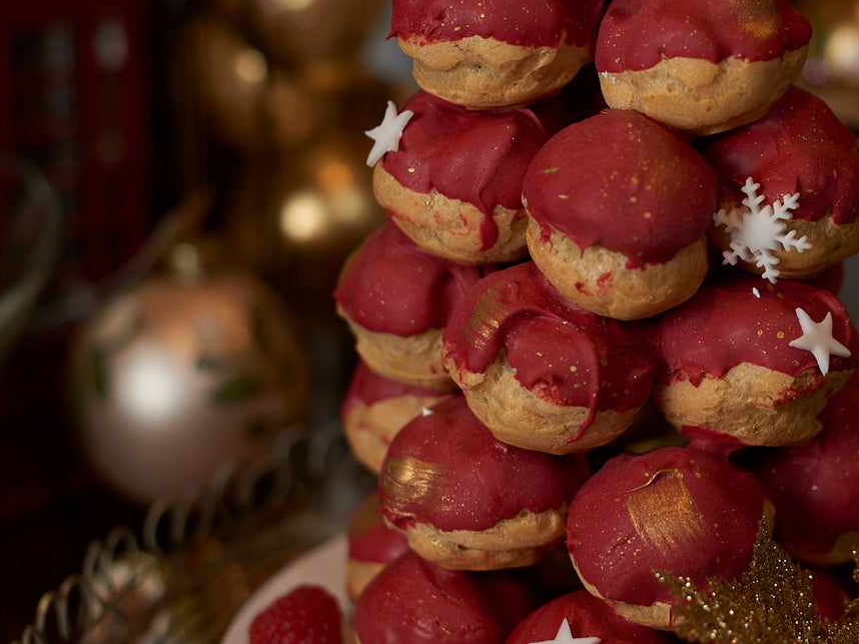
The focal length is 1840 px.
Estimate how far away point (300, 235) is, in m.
0.731
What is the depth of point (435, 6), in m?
0.384
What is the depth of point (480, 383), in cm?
38.7
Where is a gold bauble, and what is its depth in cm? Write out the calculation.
Pixel: (184, 380)
Edges: (83, 449), (282, 312)
Apparent span = √((282 - 83)² + (449 - 312)²) = 242 px
True span ≈ 8.5 cm
Depth = focal length × true span / apparent span = 1840 × 8.5 / 242 = 64.6 cm
